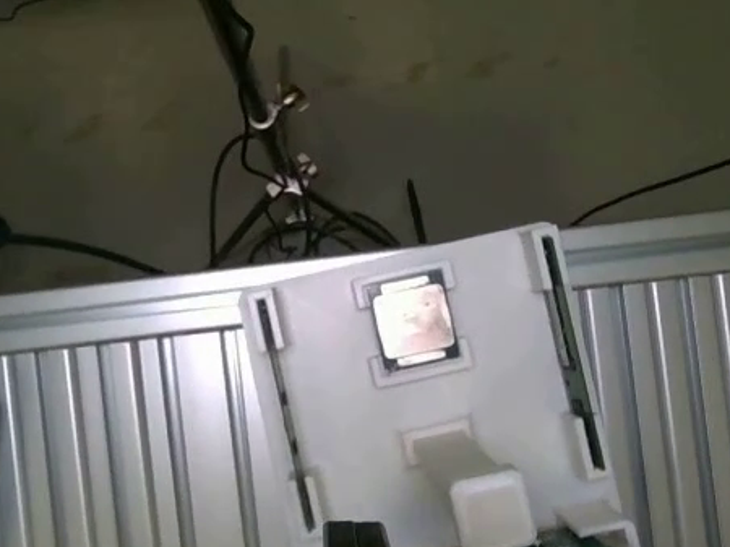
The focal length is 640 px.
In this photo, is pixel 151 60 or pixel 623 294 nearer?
pixel 623 294

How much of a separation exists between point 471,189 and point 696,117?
463 millimetres

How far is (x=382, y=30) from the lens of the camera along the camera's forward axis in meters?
1.30

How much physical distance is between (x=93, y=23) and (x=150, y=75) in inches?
6.46

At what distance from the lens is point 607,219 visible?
1275mm

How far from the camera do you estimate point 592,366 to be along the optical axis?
1.312 ft

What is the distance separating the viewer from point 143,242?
122.4 centimetres

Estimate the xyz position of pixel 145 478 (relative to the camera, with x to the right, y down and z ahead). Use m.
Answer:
(-0.136, 0.127, 0.380)

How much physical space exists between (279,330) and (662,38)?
1.25 m

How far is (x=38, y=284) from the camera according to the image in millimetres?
1208

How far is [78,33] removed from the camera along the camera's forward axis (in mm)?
1272

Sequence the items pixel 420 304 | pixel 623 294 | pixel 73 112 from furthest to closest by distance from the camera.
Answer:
pixel 73 112 > pixel 623 294 > pixel 420 304

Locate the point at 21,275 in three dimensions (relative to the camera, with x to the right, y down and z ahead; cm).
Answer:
(-67.9, 0.2, 120.7)

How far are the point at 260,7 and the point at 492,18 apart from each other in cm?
46.3

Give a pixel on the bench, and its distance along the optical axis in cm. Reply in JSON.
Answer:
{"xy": [85, 474], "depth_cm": 37.8}

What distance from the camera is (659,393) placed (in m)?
0.40

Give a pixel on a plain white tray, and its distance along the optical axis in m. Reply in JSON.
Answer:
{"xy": [505, 377], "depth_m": 0.387}

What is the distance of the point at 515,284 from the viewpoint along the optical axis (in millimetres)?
392

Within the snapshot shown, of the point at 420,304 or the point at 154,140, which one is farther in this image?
the point at 154,140
